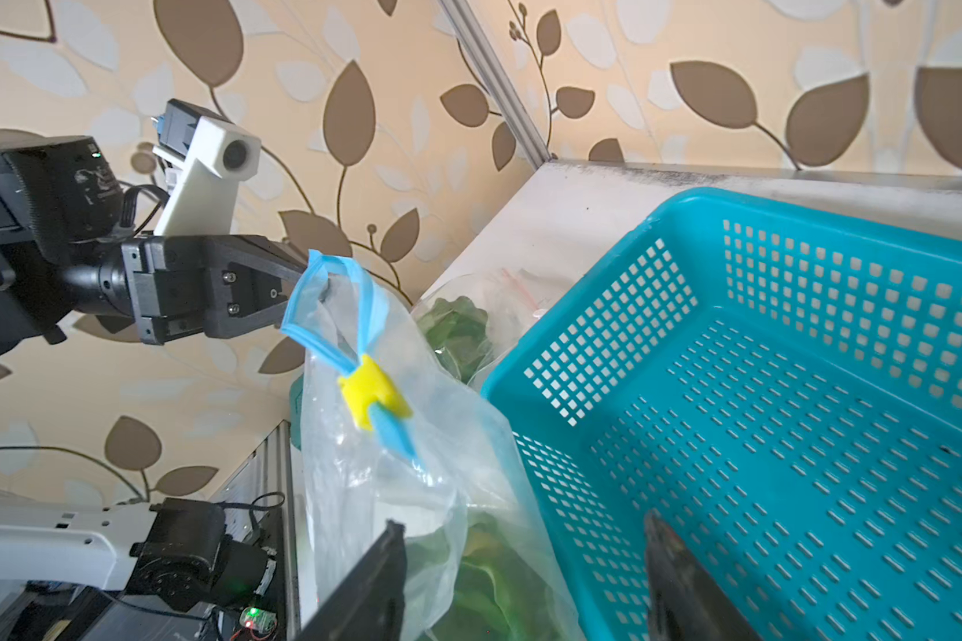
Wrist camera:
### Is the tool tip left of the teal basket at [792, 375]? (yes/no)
Yes

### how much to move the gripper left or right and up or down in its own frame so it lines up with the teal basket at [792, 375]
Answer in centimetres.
Right 21.3 centimetres, down 8.0 centimetres

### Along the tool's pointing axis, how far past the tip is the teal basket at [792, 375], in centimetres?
Around 19.6 centimetres

